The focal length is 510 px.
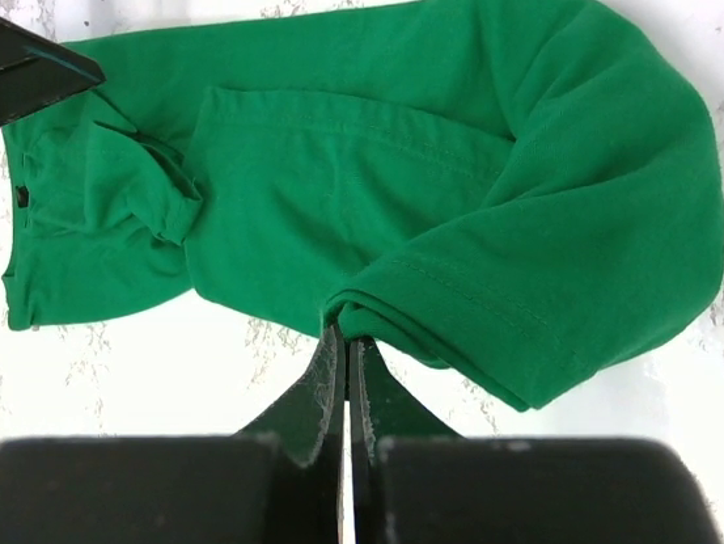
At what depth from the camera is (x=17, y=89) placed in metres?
0.264

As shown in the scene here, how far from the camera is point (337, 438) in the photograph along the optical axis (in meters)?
0.076

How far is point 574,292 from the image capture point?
0.151 meters

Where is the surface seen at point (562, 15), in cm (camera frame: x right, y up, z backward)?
(8.2, 10.5, -20.8)

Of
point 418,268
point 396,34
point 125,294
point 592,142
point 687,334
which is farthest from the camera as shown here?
point 125,294

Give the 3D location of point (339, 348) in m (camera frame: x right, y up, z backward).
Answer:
(-0.006, -0.019, -0.127)

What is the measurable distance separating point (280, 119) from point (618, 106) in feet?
0.506

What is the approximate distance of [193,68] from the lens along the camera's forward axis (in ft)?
0.993

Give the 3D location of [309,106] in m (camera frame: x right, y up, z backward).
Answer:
(-0.026, 0.081, -0.250)

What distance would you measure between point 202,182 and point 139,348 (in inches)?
5.86

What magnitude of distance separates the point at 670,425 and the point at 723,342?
0.040 metres

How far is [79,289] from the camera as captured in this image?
0.369 metres

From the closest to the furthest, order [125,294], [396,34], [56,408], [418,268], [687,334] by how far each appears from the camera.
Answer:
[418,268]
[687,334]
[396,34]
[125,294]
[56,408]

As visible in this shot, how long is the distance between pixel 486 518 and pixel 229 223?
24.7 centimetres

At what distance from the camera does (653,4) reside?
0.673 ft

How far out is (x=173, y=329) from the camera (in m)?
0.339

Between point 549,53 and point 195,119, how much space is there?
0.643 ft

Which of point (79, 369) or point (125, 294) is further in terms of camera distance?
point (79, 369)

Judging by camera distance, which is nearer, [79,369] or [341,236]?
[341,236]

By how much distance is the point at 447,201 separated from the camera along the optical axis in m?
0.226

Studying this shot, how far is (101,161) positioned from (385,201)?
16.6 cm

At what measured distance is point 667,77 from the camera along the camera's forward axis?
17.7 cm
